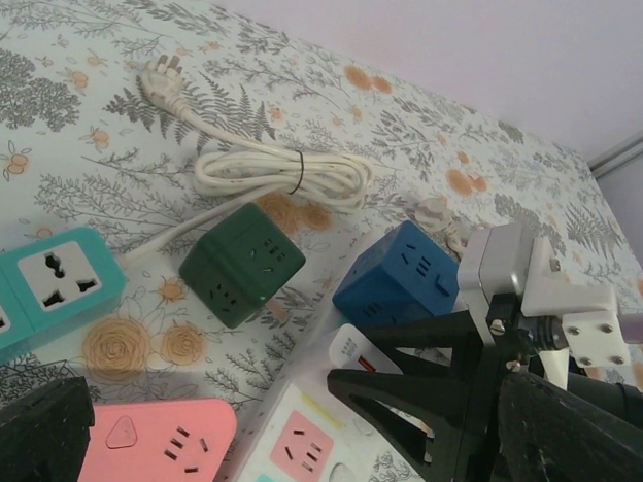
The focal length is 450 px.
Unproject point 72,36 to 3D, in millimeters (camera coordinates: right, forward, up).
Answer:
(-210, 356, 173)

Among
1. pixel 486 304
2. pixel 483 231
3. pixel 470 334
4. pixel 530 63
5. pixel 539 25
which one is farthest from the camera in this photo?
pixel 530 63

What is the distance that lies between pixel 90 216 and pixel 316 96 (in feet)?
0.964

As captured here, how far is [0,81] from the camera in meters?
0.303

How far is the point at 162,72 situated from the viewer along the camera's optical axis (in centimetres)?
35.0

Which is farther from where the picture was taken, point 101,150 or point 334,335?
point 101,150

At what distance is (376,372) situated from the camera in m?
0.239

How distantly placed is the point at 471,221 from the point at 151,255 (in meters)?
0.376

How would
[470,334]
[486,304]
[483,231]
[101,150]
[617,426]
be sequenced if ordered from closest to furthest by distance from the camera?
[617,426]
[486,304]
[483,231]
[470,334]
[101,150]

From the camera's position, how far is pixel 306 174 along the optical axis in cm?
38.3

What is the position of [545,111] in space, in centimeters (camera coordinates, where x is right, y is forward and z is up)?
(34.7, 72.0, 20.2)

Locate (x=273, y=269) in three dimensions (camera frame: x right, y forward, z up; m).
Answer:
(-0.031, 0.284, -0.018)

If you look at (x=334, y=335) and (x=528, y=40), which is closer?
(x=334, y=335)

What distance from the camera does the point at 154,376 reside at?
0.881ft

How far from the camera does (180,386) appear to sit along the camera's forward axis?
0.275 m

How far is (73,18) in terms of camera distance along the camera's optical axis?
0.366 metres

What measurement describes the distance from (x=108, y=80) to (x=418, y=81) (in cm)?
42.4

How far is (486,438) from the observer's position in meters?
0.198

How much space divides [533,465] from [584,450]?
0.018 meters

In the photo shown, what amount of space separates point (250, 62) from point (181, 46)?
75mm

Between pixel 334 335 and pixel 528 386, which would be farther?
pixel 334 335

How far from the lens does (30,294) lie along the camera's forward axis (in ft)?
0.736
